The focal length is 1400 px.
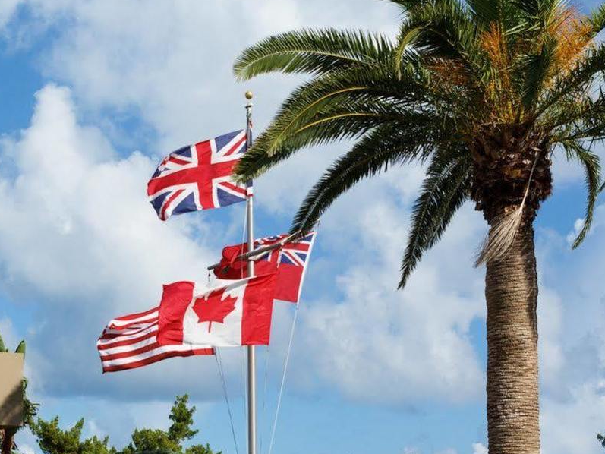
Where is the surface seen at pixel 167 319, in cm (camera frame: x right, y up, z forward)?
(-229, -156, 2360)

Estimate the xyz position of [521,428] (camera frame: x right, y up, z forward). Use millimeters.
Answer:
(3055, -2818, 19767)

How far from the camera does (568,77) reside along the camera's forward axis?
66.6 ft

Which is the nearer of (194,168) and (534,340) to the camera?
(534,340)

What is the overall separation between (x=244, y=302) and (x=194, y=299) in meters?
0.84

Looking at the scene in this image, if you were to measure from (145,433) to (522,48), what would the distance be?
690 inches

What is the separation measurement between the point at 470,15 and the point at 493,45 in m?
0.77

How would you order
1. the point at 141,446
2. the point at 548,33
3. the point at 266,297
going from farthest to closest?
the point at 141,446
the point at 266,297
the point at 548,33

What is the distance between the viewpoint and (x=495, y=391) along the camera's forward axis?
20.1 m

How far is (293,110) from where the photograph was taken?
20.2 metres

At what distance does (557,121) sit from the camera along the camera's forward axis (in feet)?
67.5

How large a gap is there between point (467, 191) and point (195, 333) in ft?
16.7

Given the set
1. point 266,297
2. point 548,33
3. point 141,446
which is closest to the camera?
point 548,33

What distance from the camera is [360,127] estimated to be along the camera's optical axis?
21249 mm

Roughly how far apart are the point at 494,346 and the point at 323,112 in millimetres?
4171

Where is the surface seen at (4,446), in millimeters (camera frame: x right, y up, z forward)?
(-6520, -4802, 30263)

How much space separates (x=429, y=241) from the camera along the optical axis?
23.8 m

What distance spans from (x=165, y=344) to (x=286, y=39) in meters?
5.75

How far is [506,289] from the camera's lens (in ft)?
66.1

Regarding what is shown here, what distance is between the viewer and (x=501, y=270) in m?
20.2

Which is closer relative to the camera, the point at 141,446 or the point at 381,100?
the point at 381,100

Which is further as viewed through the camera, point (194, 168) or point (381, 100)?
point (194, 168)

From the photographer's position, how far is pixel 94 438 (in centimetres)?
3464
